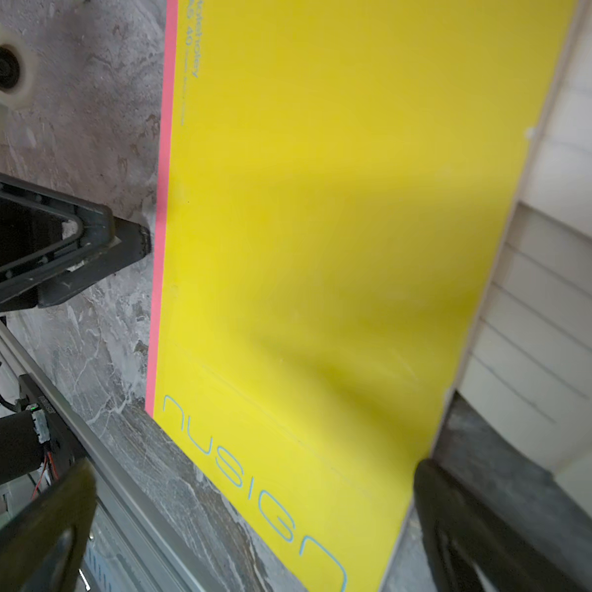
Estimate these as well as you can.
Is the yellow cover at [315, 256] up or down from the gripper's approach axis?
up
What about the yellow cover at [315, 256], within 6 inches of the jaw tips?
yes
